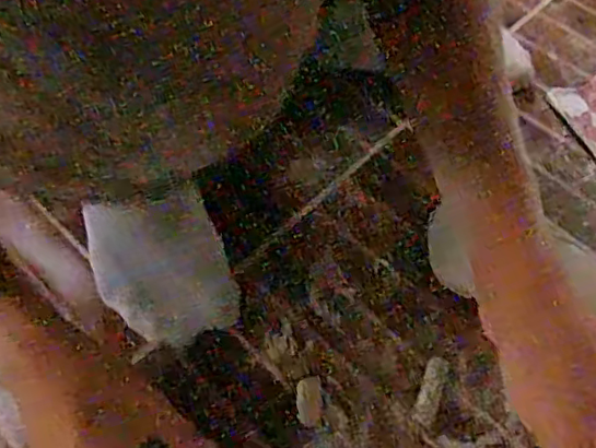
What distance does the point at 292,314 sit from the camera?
0.471 meters

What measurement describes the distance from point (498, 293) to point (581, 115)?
19.0cm

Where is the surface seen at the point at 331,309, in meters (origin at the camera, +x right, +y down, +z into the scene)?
(0.025, 0.063, 0.473)

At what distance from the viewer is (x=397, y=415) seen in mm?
435

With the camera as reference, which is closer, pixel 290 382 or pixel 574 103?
pixel 290 382

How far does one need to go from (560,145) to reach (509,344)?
0.184 meters

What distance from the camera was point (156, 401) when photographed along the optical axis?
1.457 feet

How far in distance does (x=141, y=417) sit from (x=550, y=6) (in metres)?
0.535

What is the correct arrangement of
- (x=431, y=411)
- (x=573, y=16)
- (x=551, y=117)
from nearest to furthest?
(x=431, y=411)
(x=551, y=117)
(x=573, y=16)

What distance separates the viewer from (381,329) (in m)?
0.465

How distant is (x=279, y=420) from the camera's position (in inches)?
17.23

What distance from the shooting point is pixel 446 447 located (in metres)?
0.423

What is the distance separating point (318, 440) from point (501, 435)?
0.395ft

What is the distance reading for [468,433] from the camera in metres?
0.427

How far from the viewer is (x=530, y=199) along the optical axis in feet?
1.665

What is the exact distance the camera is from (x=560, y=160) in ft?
1.738

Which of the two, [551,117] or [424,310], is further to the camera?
[551,117]

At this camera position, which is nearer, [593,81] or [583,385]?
[583,385]

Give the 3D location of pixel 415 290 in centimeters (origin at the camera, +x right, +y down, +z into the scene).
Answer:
(8.6, 4.8, 47.3)

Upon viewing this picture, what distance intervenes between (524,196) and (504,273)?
0.070 m

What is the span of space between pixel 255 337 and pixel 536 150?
0.904ft

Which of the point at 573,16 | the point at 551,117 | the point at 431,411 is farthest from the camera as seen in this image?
the point at 573,16

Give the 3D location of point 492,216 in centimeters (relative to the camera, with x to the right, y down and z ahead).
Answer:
(15.1, -0.6, 49.8)
